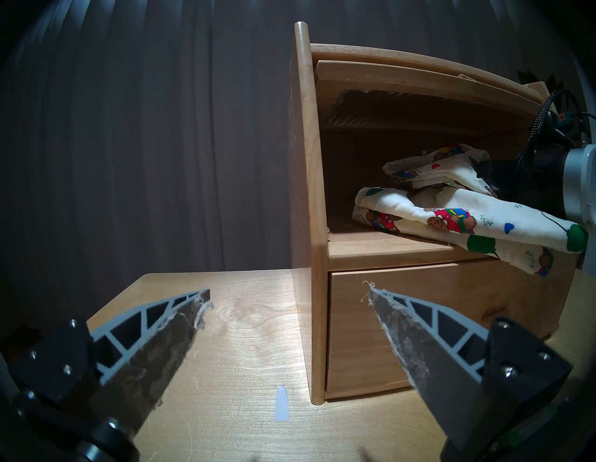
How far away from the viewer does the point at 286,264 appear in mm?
1148

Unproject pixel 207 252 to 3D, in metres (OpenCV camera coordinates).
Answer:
(-0.432, 0.113, 1.106)

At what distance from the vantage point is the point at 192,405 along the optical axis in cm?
21.8

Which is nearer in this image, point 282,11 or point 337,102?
point 337,102

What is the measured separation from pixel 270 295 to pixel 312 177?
0.327m

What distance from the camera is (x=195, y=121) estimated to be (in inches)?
38.03

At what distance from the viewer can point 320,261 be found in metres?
0.181

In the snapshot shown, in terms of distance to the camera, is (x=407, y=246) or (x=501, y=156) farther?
(x=501, y=156)

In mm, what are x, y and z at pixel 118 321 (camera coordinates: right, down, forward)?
(-57, 30, 64)

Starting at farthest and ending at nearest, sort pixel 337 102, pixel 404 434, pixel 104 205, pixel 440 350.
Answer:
pixel 104 205 → pixel 337 102 → pixel 404 434 → pixel 440 350

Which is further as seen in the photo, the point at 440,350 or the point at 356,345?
the point at 356,345

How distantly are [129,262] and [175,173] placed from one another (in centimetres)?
52.9

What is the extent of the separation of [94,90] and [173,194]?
67.5cm

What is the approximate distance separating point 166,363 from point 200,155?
1079 mm

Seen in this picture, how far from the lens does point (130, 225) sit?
1037 mm

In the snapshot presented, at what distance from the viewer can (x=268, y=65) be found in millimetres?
946

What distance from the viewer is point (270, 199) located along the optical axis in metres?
1.072

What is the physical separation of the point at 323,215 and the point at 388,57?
7.81 inches

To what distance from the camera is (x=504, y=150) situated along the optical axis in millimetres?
351

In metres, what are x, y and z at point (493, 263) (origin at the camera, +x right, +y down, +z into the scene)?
(0.194, 0.033, 0.194)

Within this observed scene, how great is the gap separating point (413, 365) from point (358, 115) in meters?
0.330

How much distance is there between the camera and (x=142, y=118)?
0.934 m

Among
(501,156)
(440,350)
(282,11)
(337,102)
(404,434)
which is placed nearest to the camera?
(440,350)
